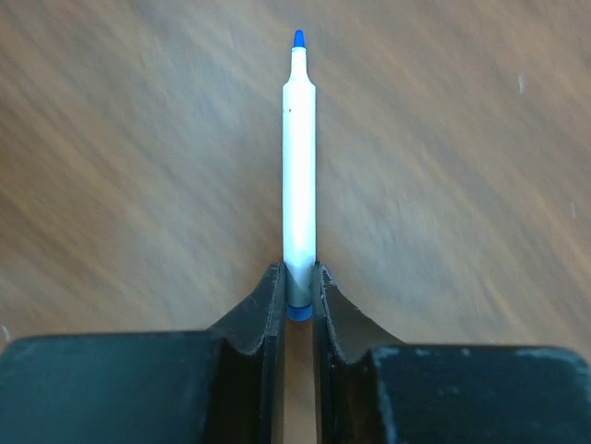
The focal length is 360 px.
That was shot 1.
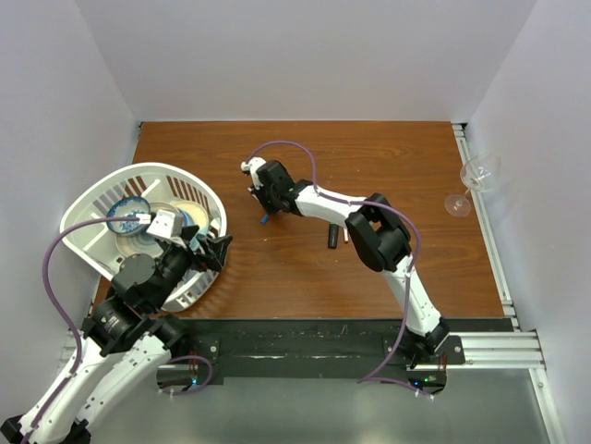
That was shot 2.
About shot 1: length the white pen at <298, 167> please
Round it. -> Looks like 11 cm.
